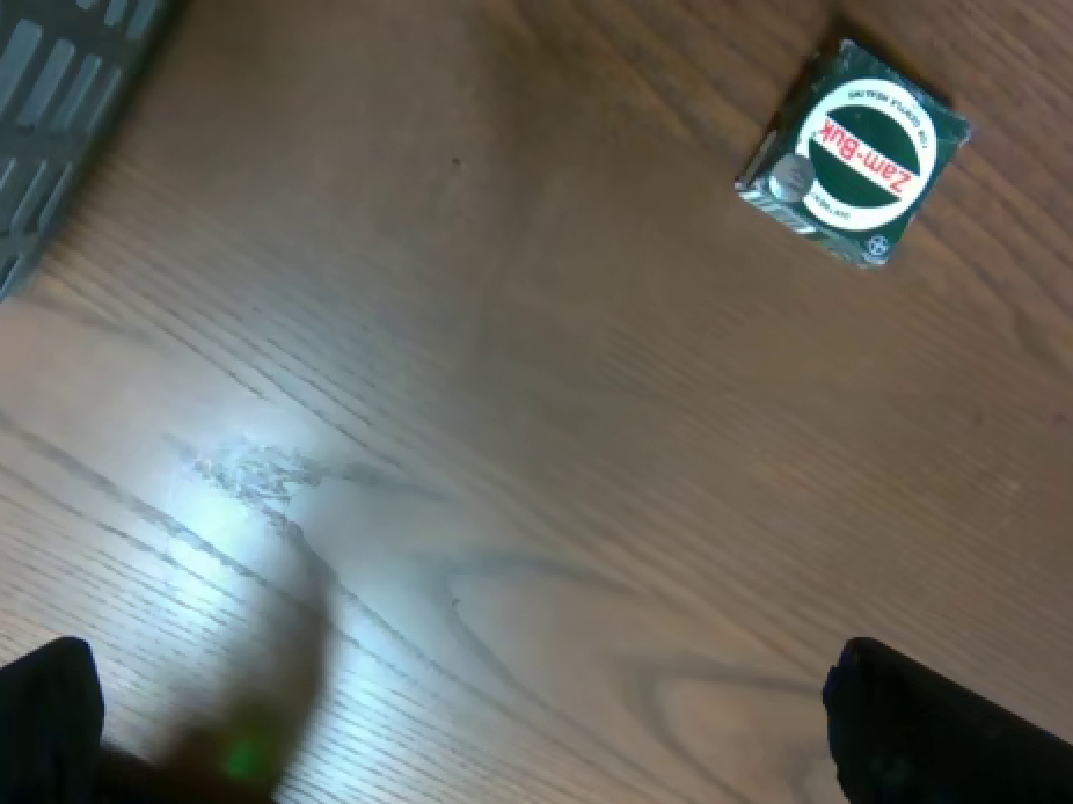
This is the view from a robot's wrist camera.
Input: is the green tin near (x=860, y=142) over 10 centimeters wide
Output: no
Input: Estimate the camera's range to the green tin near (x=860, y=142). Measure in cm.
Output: The depth is 28.6 centimeters.
